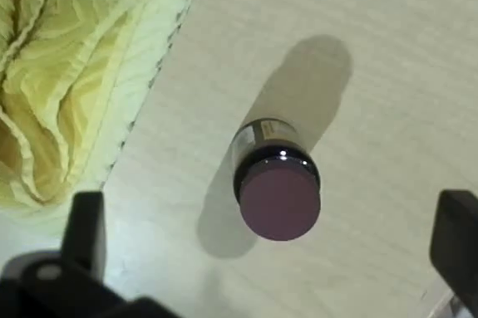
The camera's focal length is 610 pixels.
A grasp on the dark reddish-brown round cap requires a jaw opening of about 3.9 cm.
The distance from the camera to the dark reddish-brown round cap comes out to 29.9 cm.
